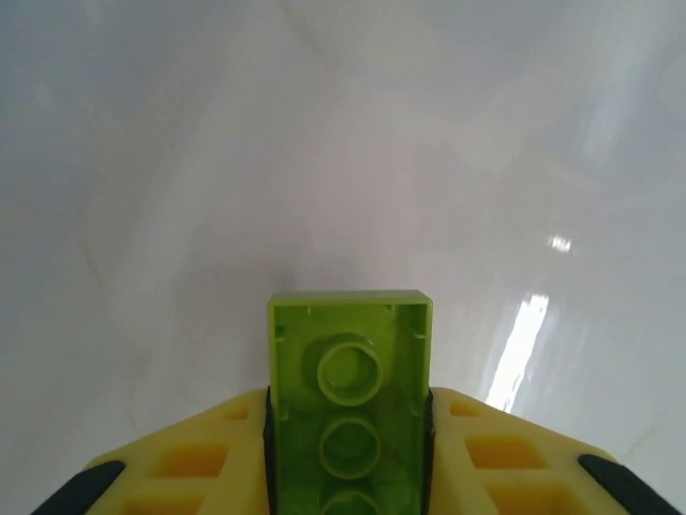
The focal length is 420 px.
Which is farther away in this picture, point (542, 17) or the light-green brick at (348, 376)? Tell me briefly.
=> Point (542, 17), by depth.
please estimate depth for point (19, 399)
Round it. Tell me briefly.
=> It's roughly 0.13 m from the lens.
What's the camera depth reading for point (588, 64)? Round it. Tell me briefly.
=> I'd estimate 0.15 m.
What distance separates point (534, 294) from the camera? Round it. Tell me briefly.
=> It's roughly 0.15 m from the lens.
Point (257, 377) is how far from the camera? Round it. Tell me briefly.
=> I'd say 0.14 m.
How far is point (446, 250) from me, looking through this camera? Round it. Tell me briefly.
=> 0.15 m or so.
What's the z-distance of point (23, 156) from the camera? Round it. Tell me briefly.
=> Close to 0.14 m.
